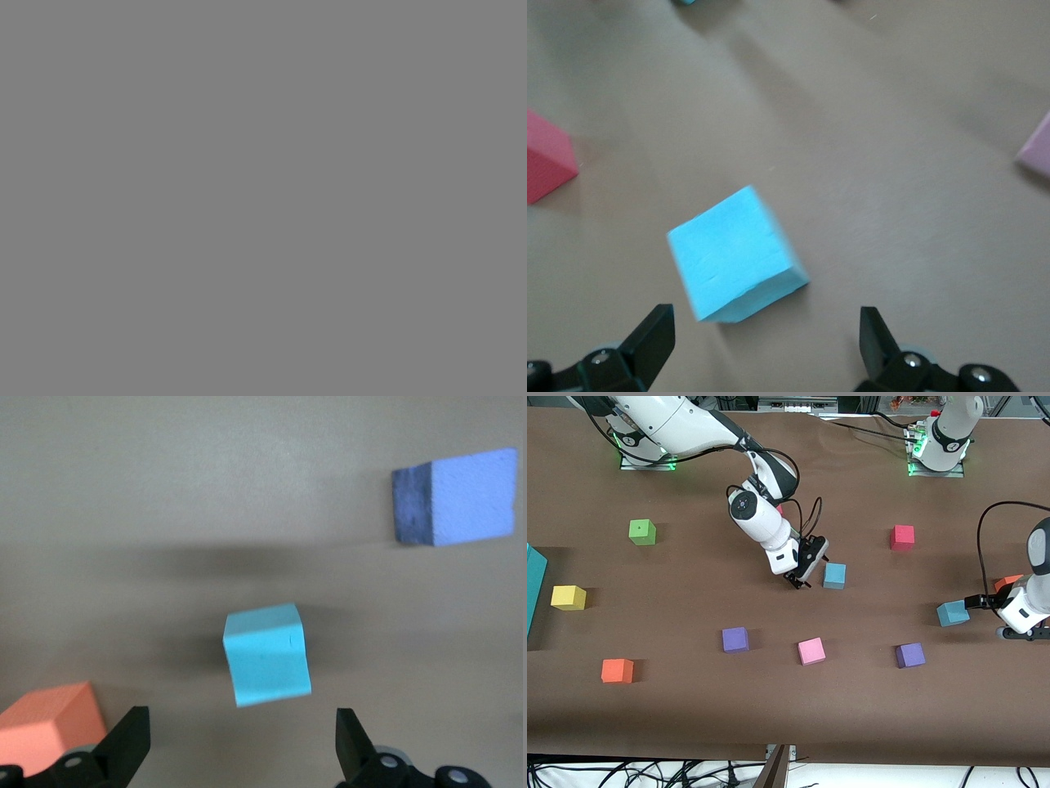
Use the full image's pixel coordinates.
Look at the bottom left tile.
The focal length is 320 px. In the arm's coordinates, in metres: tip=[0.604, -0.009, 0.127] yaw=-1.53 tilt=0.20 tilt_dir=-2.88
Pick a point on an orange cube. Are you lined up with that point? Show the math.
Orange cube: at (51, 721)
Where the gripper would land: (245, 648)
Error right in the picture ≈ -0.155 m
Error up in the picture ≈ -0.055 m
Picture right, in the arm's axes = (cos(yaw), sin(yaw)) = (cos(-1.53), sin(-1.53)) = (0.041, -0.999)
Picture up, in the arm's axes = (-sin(yaw), cos(yaw)) = (0.999, 0.041)
Move = error right * picture right + error up * picture up = -0.155 * (0.041, -0.999) + (-0.055) * (0.999, 0.041) = (-0.061, 0.153) m
New position = tip + move = (0.604, -0.009) + (-0.061, 0.153) = (0.543, 0.144) m
Length of the move = sqrt((-0.061)^2 + 0.153^2) = 0.165 m
Lined up (within 0.02 m)? 0.165 >= 0.02, so no
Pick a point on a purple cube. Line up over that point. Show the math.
Purple cube: at (454, 496)
Where the gripper would land: (245, 648)
Error right in the picture ≈ 0.150 m
Error up in the picture ≈ 0.108 m
Picture right, in the arm's axes = (cos(yaw), sin(yaw)) = (cos(-1.53), sin(-1.53)) = (0.041, -0.999)
Picture up, in the arm's axes = (-sin(yaw), cos(yaw)) = (0.999, 0.041)
Move = error right * picture right + error up * picture up = 0.150 * (0.041, -0.999) + 0.108 * (0.999, 0.041) = (0.114, -0.145) m
New position = tip + move = (0.604, -0.009) + (0.114, -0.145) = (0.718, -0.154) m
Length of the move = sqrt(0.114^2 + (-0.145)^2) = 0.184 m
Lined up to begin with (within 0.02 m)? 0.184 >= 0.02, so no
